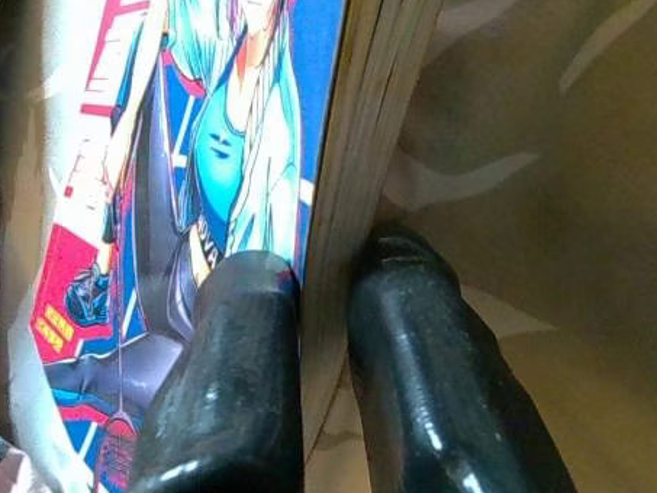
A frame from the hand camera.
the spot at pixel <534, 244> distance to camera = 10.1 centimetres.
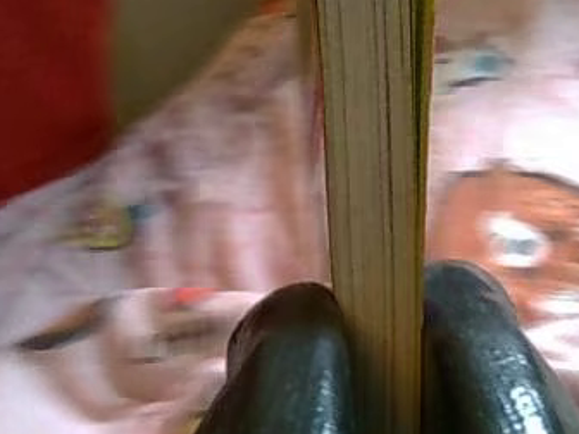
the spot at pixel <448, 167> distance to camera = 66.5 centimetres.
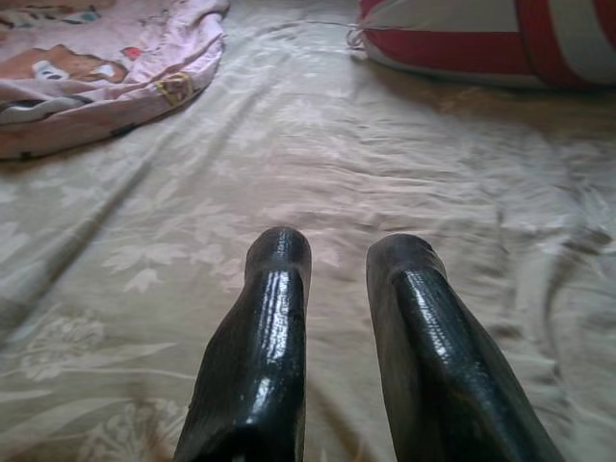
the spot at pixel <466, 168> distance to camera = 52.6 centimetres.
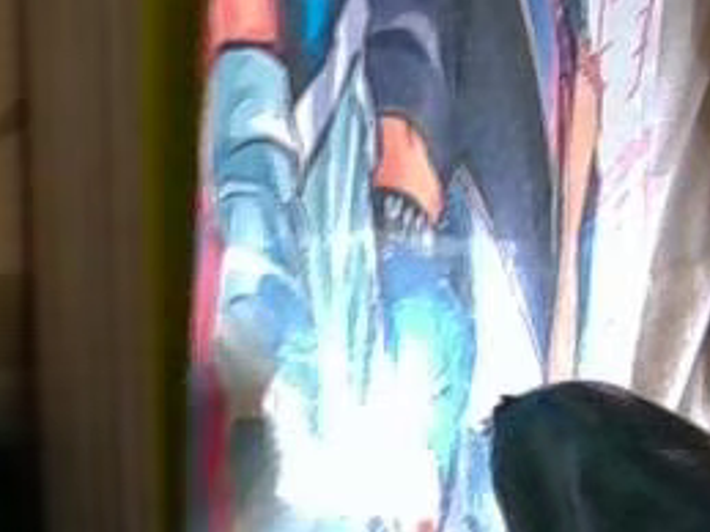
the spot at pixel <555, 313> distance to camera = 18.1 centimetres.
